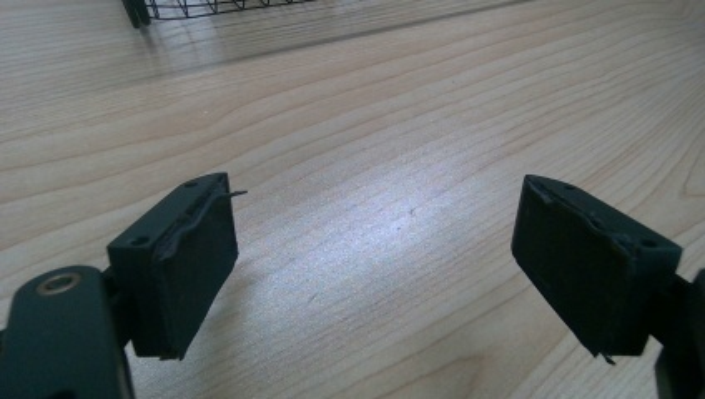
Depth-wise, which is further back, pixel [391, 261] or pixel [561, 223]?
pixel [391, 261]
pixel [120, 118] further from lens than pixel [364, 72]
nope
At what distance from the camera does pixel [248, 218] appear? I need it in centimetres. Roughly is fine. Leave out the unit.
13
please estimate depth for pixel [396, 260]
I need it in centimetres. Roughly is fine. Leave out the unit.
13
